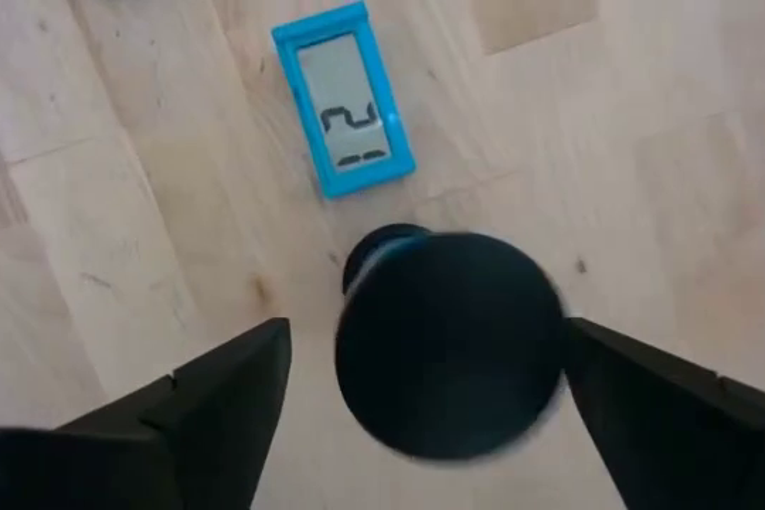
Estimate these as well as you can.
Current distance from fingertips to the teal timer at pixel (344, 97)? In millimeters, please. Just the number. -> 100
Relative to the gripper, how far over to the left or right is the blue sand timer at pixel (448, 342)? In millimeters, please. -> right 3
